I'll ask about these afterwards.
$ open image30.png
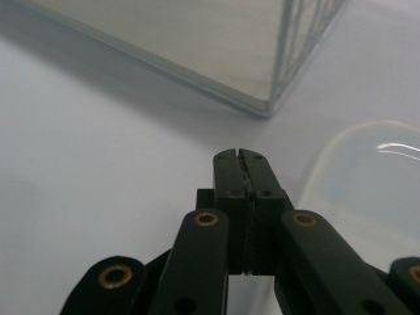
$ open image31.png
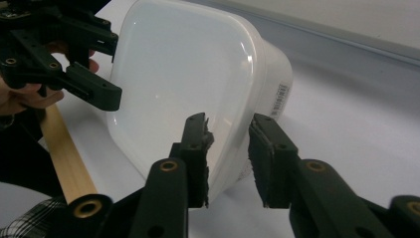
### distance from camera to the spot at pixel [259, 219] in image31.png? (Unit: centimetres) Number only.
15

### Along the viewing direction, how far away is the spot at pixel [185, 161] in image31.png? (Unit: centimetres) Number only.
7

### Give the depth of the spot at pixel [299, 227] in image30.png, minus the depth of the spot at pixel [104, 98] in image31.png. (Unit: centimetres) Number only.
-9

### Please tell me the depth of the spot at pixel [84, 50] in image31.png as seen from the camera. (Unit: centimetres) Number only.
21

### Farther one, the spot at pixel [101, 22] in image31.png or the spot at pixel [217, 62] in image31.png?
spot at pixel [101, 22] in image31.png

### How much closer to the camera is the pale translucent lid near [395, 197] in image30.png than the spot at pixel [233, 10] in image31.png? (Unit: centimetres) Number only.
11

